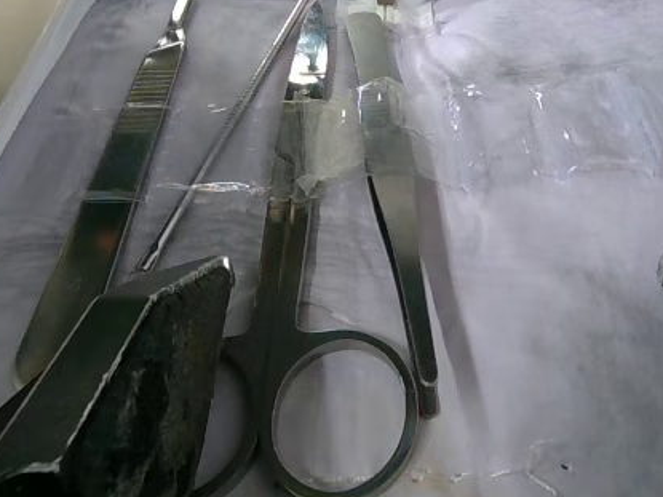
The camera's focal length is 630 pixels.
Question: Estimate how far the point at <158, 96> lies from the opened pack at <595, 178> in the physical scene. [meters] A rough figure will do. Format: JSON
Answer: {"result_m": 0.10}

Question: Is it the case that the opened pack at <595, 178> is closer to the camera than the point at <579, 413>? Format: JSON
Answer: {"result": false}

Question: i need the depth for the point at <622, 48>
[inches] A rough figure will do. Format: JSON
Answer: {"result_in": 6}

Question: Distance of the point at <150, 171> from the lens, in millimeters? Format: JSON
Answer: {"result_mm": 131}

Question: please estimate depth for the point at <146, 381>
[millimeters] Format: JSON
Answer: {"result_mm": 70}

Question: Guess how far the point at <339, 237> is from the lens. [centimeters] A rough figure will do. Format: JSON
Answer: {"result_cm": 12}

